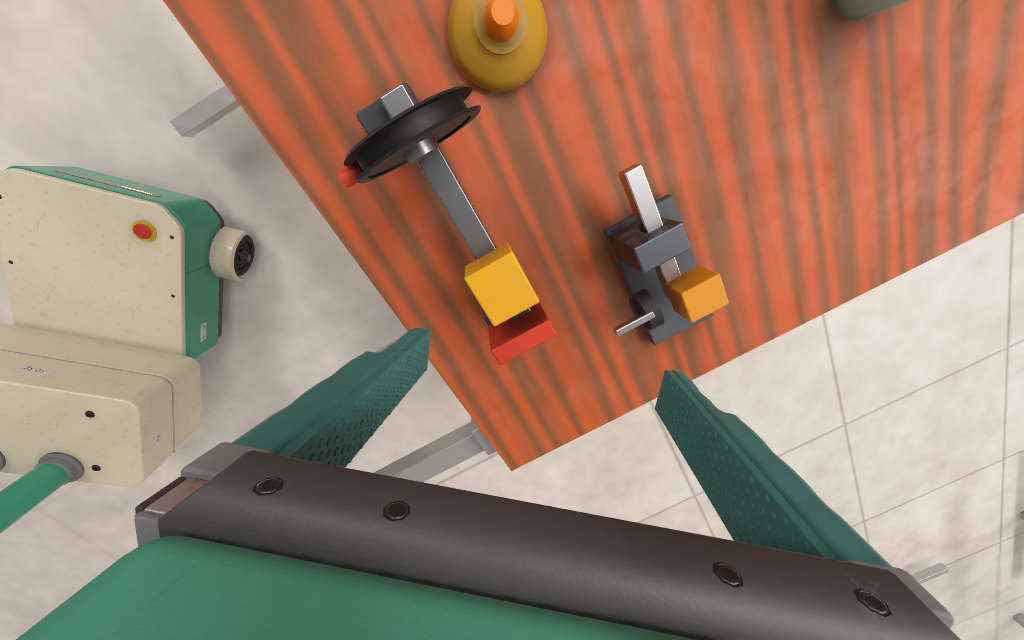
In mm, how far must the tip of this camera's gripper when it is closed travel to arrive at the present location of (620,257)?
234

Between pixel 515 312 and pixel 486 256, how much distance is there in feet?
0.186

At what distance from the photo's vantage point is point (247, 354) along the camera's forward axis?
118.8 cm

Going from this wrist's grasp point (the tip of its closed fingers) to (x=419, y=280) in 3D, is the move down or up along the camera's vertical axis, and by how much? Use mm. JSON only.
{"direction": "up", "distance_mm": 71}

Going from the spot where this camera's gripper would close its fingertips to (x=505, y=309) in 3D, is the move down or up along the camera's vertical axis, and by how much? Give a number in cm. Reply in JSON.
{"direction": "up", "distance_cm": 3.6}

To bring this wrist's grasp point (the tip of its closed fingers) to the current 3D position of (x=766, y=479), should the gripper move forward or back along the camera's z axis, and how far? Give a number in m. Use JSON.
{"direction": "back", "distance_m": 0.093}

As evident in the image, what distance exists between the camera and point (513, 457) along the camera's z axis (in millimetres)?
523

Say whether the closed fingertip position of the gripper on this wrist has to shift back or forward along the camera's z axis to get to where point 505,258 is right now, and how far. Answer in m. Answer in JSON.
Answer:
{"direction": "forward", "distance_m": 0.090}

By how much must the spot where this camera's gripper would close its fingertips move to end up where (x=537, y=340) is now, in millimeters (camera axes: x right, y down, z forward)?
(6, -9, 128)

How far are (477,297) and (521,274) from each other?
0.134 feet

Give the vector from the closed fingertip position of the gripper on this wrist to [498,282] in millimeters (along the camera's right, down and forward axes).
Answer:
(-28, -58, 97)

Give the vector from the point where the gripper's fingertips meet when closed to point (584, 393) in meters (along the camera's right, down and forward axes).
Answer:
(0.080, 0.071, 0.290)

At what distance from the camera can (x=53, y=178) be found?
30.54 inches

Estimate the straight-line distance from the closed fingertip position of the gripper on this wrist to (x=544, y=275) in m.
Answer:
0.237

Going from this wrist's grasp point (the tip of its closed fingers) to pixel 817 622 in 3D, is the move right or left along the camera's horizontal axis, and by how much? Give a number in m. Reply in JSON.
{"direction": "right", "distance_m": 0.030}

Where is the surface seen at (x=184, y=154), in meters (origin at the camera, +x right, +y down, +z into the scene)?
(-0.854, -0.432, 0.968)

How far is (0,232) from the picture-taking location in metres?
0.799

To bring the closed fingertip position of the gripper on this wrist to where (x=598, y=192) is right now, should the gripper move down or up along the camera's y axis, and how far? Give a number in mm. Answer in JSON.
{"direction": "up", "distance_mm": 165}

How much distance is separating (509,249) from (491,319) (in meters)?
0.060

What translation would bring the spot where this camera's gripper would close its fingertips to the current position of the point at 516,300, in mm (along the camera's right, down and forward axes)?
(-13, -44, 105)
